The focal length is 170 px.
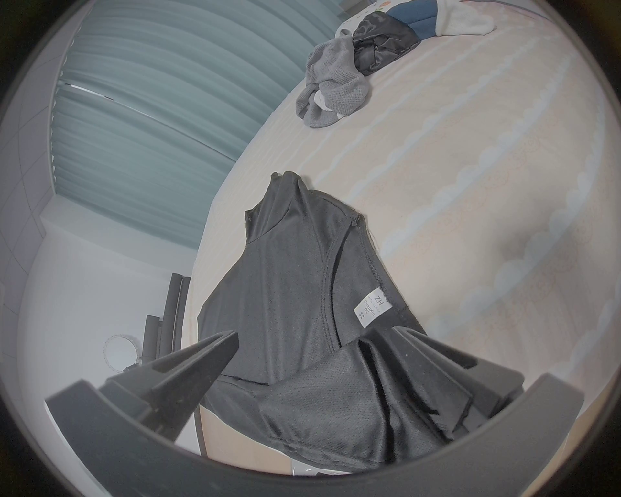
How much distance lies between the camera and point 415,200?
0.427 feet

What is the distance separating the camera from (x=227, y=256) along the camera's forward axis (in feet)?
1.535

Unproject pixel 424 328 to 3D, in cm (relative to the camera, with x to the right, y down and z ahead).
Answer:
(8.1, 5.7, 9.8)

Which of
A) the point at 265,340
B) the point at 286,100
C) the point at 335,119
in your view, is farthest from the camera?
the point at 286,100

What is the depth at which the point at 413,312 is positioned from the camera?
10.7cm

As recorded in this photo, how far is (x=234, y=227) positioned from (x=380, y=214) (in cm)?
46.8

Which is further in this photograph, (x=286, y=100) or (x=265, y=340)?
(x=286, y=100)

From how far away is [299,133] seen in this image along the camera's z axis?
1.221 ft

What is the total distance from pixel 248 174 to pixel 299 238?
563 millimetres

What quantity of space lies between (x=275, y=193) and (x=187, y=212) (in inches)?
82.55

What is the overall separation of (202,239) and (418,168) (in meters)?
1.313

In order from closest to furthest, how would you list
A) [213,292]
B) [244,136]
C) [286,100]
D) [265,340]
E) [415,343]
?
[415,343]
[265,340]
[213,292]
[286,100]
[244,136]

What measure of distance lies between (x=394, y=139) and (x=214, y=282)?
0.589 meters

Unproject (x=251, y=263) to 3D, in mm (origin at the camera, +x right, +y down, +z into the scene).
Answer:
(-109, 27, 302)

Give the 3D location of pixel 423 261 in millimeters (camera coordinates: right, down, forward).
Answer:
(87, 10, 113)

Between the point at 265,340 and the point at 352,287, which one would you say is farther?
the point at 265,340

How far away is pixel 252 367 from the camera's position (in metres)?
0.210

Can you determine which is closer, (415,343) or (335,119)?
(415,343)

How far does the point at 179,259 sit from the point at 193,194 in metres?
1.092

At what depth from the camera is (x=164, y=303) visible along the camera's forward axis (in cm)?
170.7

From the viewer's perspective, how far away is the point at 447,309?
0.298 ft

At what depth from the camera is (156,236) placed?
1909 millimetres

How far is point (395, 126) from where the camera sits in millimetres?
166
